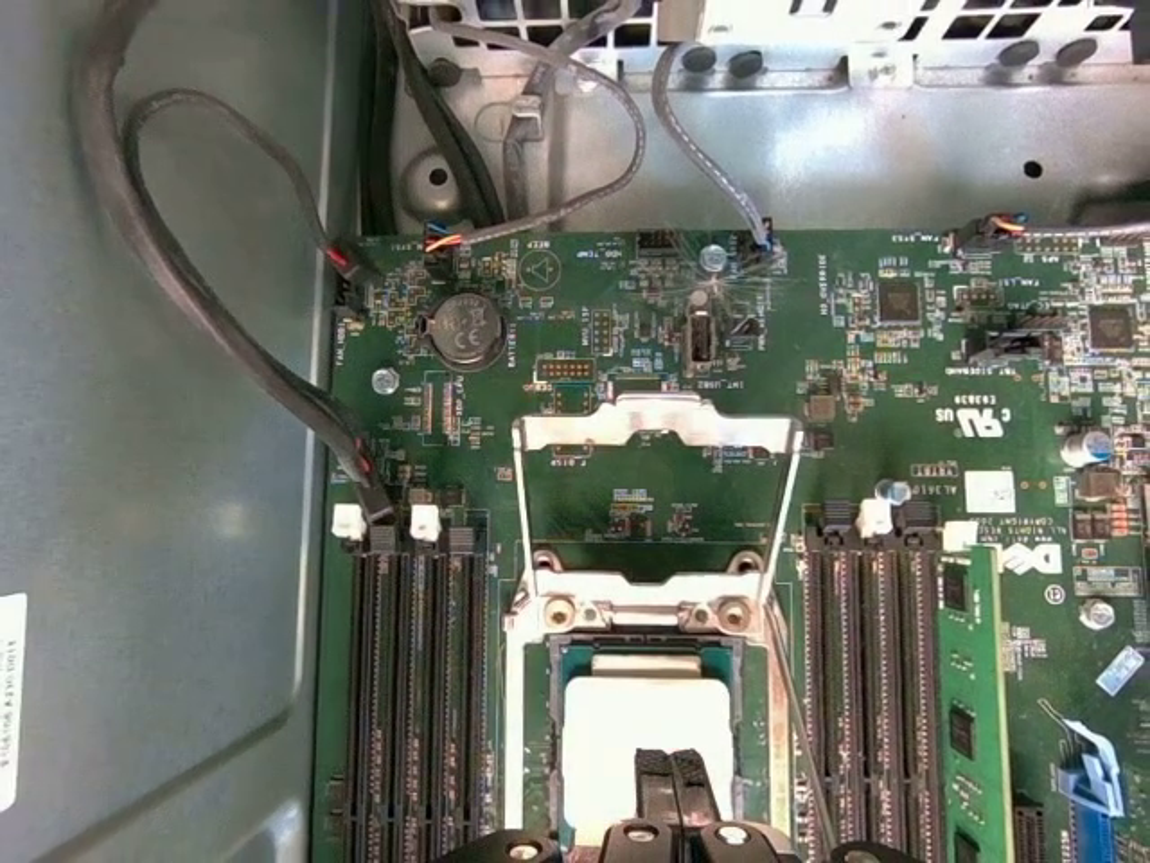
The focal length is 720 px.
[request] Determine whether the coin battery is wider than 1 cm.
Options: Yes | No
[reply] Yes
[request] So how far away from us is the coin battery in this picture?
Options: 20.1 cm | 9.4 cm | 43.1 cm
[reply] 20.1 cm
